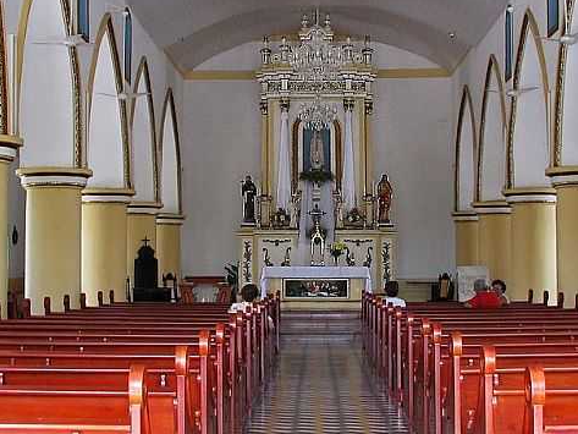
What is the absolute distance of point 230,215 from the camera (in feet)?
88.1

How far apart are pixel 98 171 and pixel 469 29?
8.24 metres

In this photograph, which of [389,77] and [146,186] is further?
[389,77]

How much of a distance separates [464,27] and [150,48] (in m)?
6.45

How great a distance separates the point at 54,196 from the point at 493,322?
7.21 metres

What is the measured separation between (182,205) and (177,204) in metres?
0.92

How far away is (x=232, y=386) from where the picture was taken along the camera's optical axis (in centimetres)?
866

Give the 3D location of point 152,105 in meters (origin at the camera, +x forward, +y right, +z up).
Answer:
(22.15, -2.81, 2.28)

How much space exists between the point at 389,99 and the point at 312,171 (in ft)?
10.0

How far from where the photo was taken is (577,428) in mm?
3829

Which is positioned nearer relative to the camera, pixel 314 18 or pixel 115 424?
pixel 115 424

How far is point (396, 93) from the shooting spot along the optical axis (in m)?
26.8

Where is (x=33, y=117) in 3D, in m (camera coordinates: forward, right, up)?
(15.17, -3.59, 1.39)

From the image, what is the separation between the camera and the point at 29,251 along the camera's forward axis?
15028mm

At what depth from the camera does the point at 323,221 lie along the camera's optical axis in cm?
2523

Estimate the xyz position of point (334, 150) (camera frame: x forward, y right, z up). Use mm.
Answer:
(26020, 1090, 1591)

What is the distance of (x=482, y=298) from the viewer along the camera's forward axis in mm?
13461

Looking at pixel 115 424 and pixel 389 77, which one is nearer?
pixel 115 424

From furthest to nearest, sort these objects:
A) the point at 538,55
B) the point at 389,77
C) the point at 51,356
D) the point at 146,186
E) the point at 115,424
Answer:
the point at 389,77 → the point at 146,186 → the point at 538,55 → the point at 51,356 → the point at 115,424

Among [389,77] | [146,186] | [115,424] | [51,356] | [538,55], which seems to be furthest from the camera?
[389,77]

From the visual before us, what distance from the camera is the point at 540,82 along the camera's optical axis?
1786 centimetres

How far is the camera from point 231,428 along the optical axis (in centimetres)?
847

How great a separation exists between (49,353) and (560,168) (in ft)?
32.8
